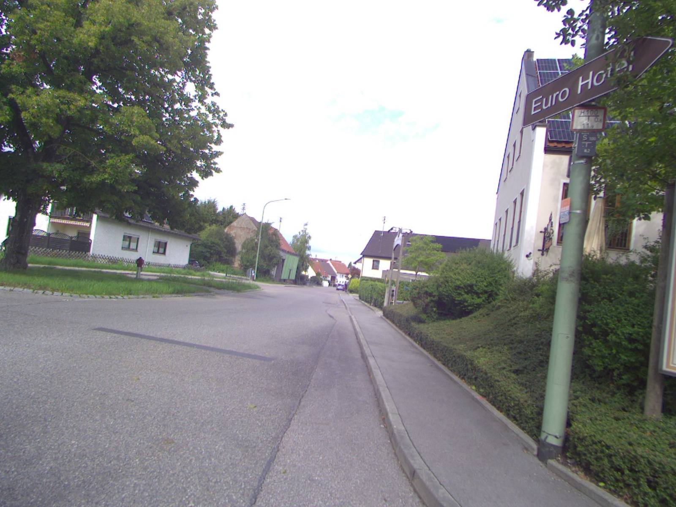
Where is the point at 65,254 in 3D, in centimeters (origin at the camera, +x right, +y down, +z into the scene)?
(-1702, 10, 2584)

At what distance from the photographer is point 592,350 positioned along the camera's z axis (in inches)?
148

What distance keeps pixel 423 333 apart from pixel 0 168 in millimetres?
11956

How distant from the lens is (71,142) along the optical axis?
45.9 feet

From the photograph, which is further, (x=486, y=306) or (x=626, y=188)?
(x=486, y=306)

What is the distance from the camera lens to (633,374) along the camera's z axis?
3.66 meters

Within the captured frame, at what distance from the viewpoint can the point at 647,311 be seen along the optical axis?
132 inches

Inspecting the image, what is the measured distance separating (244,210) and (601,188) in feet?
190

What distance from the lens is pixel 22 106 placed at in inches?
391

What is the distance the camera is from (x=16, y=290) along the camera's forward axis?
958 centimetres

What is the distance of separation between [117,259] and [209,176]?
2319cm

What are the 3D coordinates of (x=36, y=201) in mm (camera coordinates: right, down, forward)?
(-8999, -1478, 12405)

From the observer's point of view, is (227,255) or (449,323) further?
(227,255)

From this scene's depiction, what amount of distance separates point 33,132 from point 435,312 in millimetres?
13046

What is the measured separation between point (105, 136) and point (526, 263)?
50.2 feet

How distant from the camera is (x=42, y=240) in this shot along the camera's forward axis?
29.9 m

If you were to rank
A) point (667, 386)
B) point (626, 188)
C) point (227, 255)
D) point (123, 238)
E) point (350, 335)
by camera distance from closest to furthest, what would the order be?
point (667, 386), point (626, 188), point (350, 335), point (123, 238), point (227, 255)

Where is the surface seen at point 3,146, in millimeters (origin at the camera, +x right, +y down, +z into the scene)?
(-9792, -2995, 12154)

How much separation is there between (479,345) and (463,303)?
91.1 inches

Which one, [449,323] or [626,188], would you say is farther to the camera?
[449,323]

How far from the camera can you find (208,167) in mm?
14658

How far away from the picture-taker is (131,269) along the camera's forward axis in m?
28.2

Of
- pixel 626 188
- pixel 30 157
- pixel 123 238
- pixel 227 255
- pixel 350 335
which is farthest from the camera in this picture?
pixel 227 255
